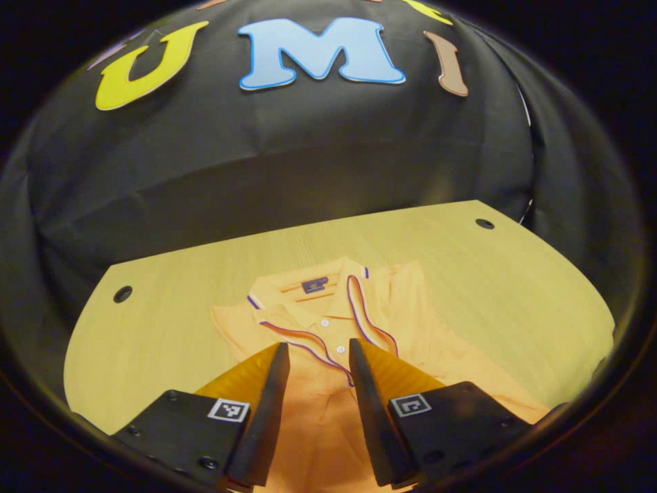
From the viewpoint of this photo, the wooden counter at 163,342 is 9.1 inches away.
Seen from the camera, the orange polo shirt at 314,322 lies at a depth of 10.8 inches.
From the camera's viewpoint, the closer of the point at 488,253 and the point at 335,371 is the point at 335,371.
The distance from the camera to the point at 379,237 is 17.5 inches.
